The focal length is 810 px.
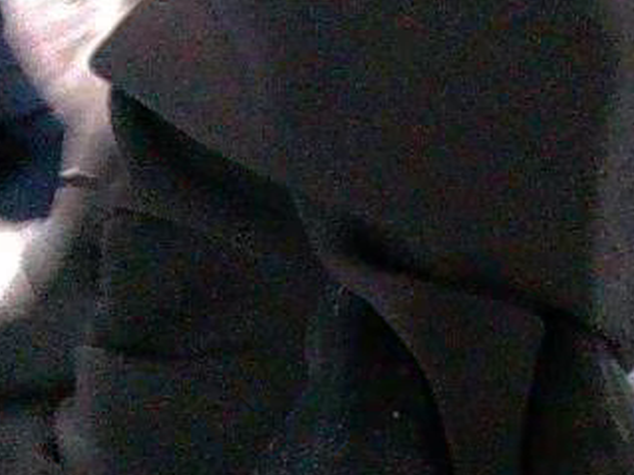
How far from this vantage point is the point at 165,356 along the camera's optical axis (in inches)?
4.70

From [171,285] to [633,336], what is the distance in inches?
2.51

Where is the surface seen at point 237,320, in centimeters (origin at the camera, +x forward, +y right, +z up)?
(11.4, -1.1, -1.2)

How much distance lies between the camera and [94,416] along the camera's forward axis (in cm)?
12.3

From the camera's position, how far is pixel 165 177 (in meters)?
0.10

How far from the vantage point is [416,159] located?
0.234ft

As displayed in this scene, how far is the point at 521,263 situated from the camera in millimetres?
70

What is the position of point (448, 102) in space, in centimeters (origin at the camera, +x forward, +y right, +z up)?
(7.0, 1.2, 1.2)

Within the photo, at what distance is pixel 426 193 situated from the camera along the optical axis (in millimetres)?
71

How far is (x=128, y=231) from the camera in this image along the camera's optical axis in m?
0.11

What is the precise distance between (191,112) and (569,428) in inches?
1.99

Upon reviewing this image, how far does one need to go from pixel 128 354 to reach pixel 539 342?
71 millimetres

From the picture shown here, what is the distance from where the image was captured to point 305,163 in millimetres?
76

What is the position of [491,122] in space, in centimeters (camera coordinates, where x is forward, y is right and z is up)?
(7.0, 1.6, 1.0)

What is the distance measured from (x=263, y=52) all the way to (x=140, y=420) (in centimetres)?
6.5

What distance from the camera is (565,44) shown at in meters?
0.07

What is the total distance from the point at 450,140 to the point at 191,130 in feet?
0.10
